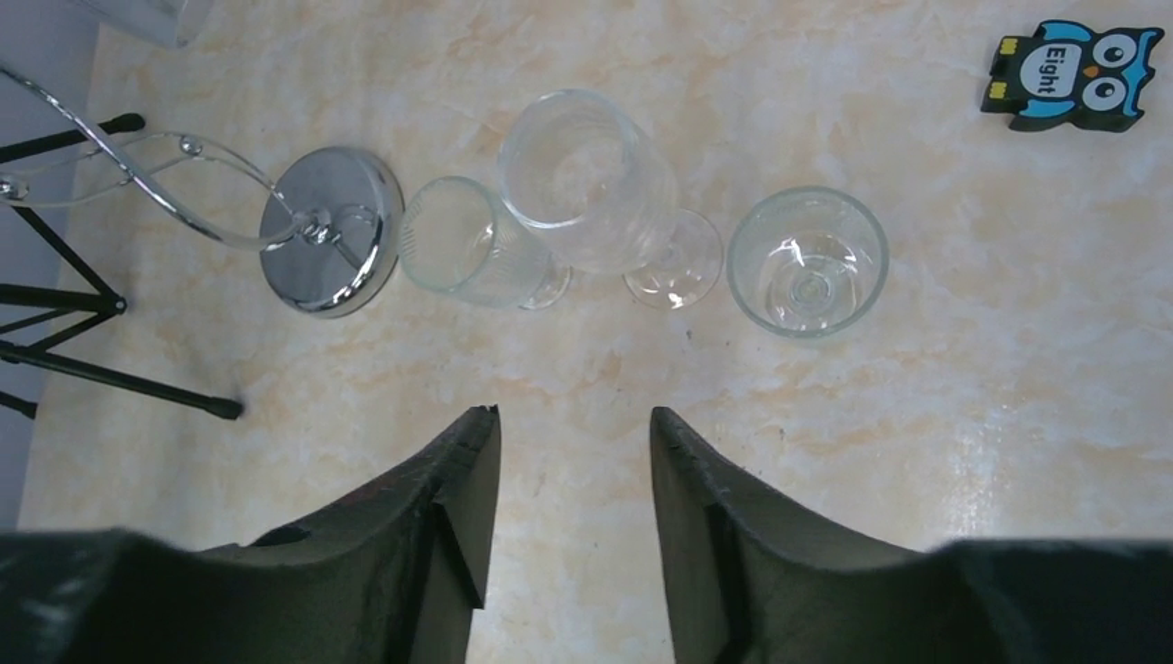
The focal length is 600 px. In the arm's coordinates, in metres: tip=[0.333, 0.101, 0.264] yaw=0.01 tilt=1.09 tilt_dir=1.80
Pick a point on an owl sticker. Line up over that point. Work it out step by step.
Owl sticker: pixel (1072, 75)
Going straight down, the gripper lands at: (728, 433)
Offset right in the picture ≈ 0.192 m
Offset up in the picture ≈ 0.184 m
Picture right, in the arm's axes = (cos(yaw), sin(yaw)) = (cos(0.01), sin(0.01)) = (1.000, 0.010)
Picture up, in the arm's axes = (-sin(yaw), cos(yaw)) = (-0.010, 1.000)
Move = offset right × picture right + offset up × picture up = 0.192 × (1.000, 0.010) + 0.184 × (-0.010, 1.000) = (0.190, 0.186) m
Target = tip + move = (0.333, 0.101) + (0.190, 0.186) = (0.523, 0.287) m
Distance to move = √(0.190² + 0.186²) = 0.266 m
Lined up before moving (within 0.02 m)? 0.266 ≥ 0.02, so no
